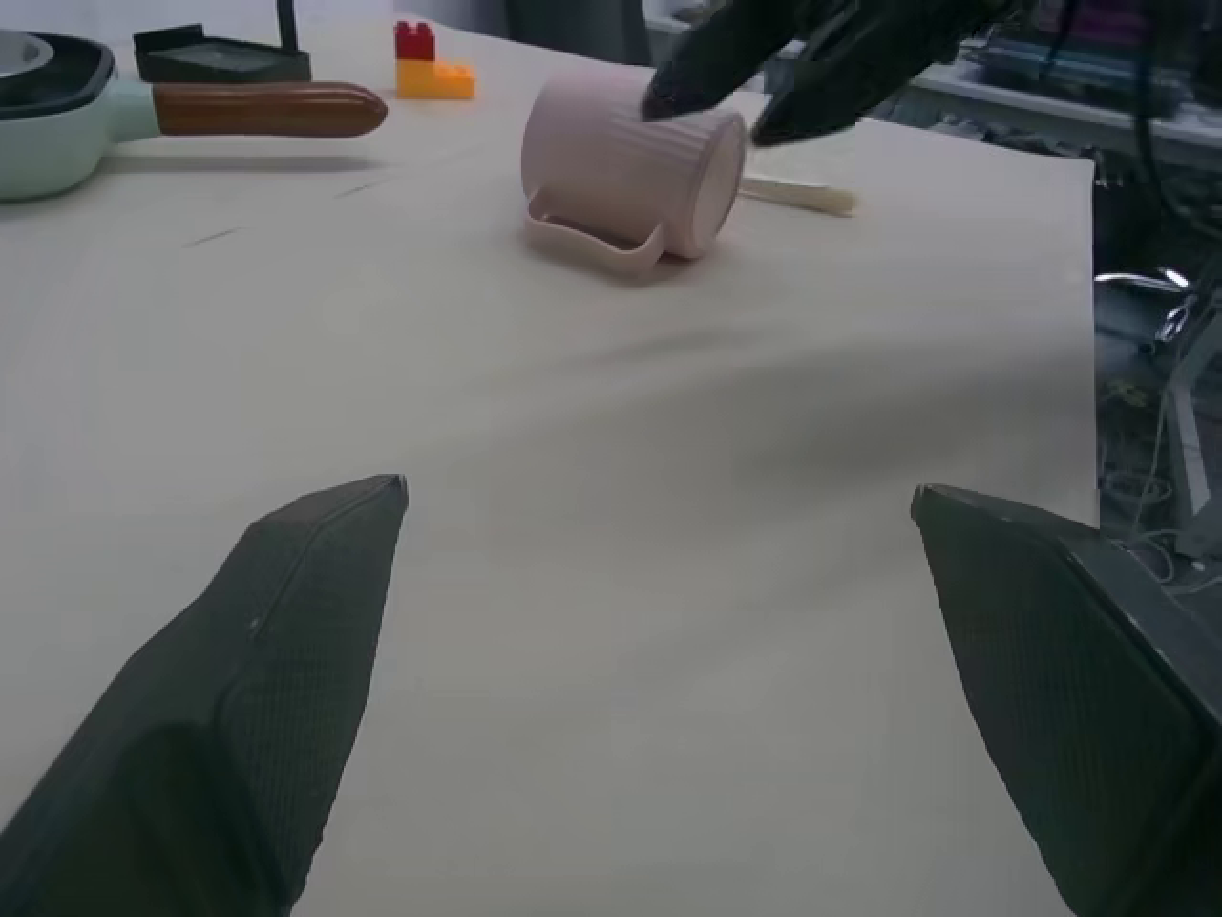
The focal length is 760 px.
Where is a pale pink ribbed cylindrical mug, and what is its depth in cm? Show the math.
Position in the image: (634, 167)
Opposite edges: (523, 132), (731, 207)
Span in pixels = sqrt((731 - 523)**2 + (207 - 132)**2) = 221 px
True span ~ 11.1 cm
Depth = focal length * true span / span in pixels = 760 * 11.1 / 221 = 38.2 cm
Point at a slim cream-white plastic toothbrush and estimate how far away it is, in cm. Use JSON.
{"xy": [800, 191], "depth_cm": 47.7}
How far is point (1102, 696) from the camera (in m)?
0.066
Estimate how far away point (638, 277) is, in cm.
36.8
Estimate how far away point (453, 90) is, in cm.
60.7
